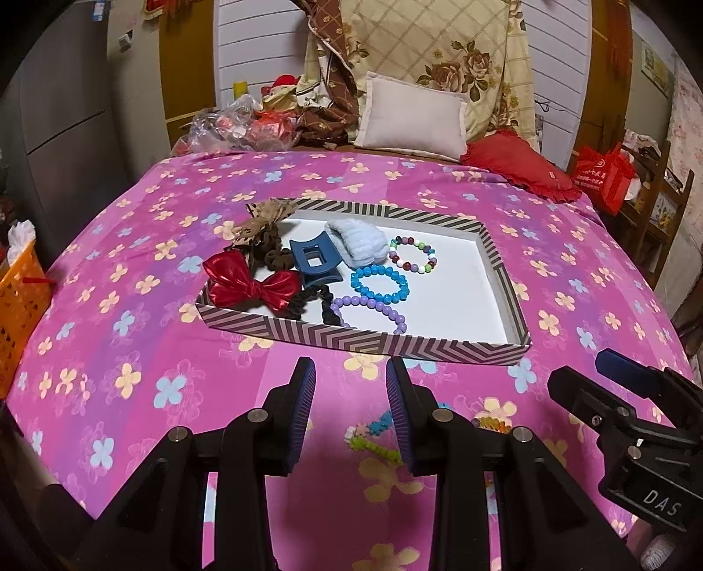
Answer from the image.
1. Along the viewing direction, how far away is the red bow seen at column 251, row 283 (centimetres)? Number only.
26.3
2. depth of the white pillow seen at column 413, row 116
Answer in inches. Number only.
31.5
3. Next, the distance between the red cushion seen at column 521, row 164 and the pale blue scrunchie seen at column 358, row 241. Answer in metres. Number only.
0.698
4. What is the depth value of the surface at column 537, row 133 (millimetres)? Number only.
877
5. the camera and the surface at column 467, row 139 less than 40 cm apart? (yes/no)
no
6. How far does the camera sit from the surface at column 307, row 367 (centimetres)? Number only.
11.2
